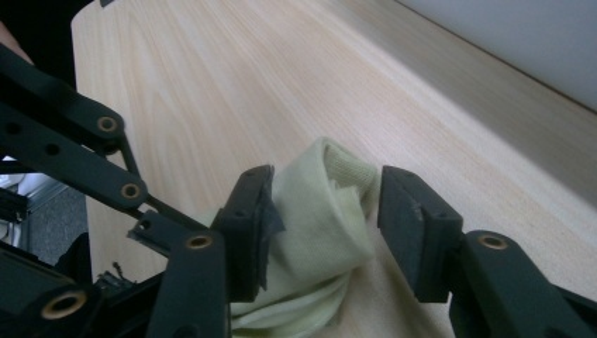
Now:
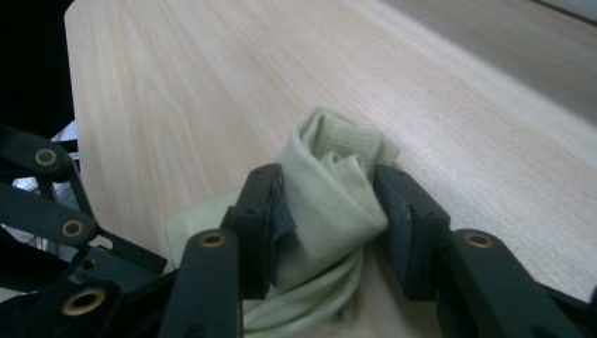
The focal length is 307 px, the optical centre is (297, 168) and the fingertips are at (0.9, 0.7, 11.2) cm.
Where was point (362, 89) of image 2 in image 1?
[355, 121]
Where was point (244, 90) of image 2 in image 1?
[248, 112]
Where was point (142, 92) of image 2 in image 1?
[150, 105]
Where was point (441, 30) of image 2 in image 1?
[424, 76]
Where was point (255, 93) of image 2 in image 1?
[258, 116]
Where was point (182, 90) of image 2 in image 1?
[188, 107]
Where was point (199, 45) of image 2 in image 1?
[206, 66]
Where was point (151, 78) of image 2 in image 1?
[158, 92]
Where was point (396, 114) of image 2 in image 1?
[383, 146]
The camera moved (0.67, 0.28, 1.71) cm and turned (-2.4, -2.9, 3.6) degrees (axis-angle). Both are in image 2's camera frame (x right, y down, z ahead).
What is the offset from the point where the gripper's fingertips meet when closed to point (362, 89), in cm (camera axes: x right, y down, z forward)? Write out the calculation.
Match in image 1: (355, 121)
Lens distortion: small
With the camera's turn undone = (355, 121) rotated by (2.4, 2.9, -3.6) degrees = (368, 103)
Parallax in y = 103 - 89 = 14 px
Pixels from centre = 103 - 168 = -65 px
Depth = (focal length · move down - pixels from centre · move ahead) / parallax = (307 · 0.28 - (-65) · 1.71) / 14 = (85.96 - (-111.15)) / 14 = 197.11 / 14 = 14.1 cm
Right of the camera = (x - centre x) · depth / focal length = (362 - 297) · 14.1 / 307 = 3.0 cm
Down from the camera = (y - centre y) · depth / focal length = (89 - 168) · 14.1 / 307 = -3.6 cm
Offset = (right, down, depth) - fingertips = (3.0, -3.6, 14.1) - (0.9, 0.7, 11.2) = (2.1, -4.3, 2.9) cm
If I closed now, would that point be between the fingertips? no
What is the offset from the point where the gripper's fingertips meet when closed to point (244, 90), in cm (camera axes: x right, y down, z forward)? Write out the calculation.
Match in image 1: (248, 112)
Lens distortion: small
With the camera's turn undone = (248, 112) rotated by (2.4, 2.9, -3.6) degrees = (260, 102)
Parallax in x = 260 - 244 = 16 px
Pixels from centre = 260 - 297 = -37 px
Depth = (focal length · move right - pixels from centre · move ahead) / parallax = (307 · 0.67 - (-37) · 1.71) / 16 = (205.69 - (-63.27)) / 16 = 268.96 / 16 = 16.8 cm
Right of the camera = (x - centre x) · depth / focal length = (244 - 297) · 16.8 / 307 = -2.9 cm
Down from the camera = (y - centre y) · depth / focal length = (90 - 168) · 16.8 / 307 = -4.3 cm
Offset = (right, down, depth) - fingertips = (-2.9, -4.3, 16.8) - (0.9, 0.7, 11.2) = (-3.8, -5.0, 5.6) cm
If I closed now, would that point be between the fingertips? no
